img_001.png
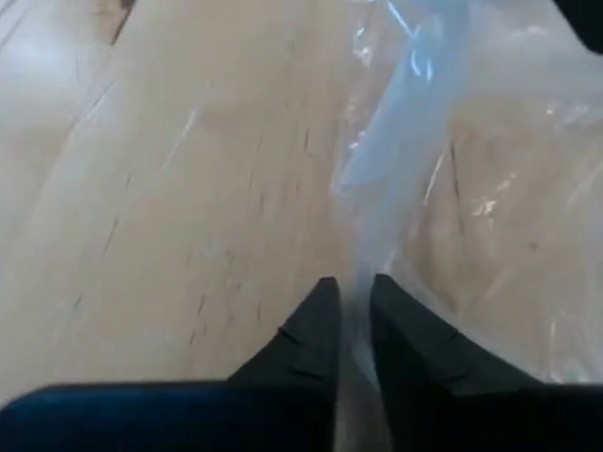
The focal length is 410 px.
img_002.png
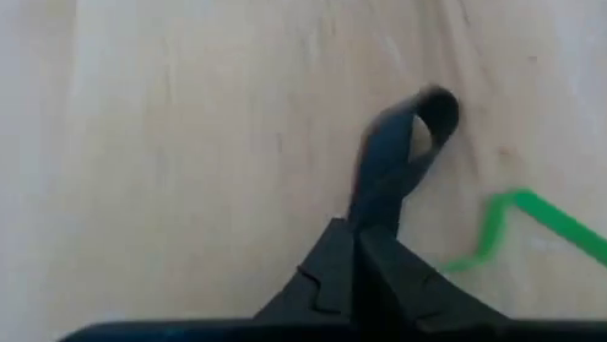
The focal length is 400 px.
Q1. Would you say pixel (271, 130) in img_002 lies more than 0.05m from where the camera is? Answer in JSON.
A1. {"estimate": true}

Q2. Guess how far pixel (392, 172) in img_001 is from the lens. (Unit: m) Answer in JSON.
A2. {"estimate_m": 0.129}

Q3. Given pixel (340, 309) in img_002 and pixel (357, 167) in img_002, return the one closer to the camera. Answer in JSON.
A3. {"estimate": "pixel (340, 309) in img_002"}

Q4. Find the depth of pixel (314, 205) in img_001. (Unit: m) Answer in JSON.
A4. {"estimate_m": 0.126}

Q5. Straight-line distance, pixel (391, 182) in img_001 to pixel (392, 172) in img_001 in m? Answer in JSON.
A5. {"estimate_m": 0.004}

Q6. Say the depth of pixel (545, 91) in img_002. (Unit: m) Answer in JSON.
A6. {"estimate_m": 0.137}

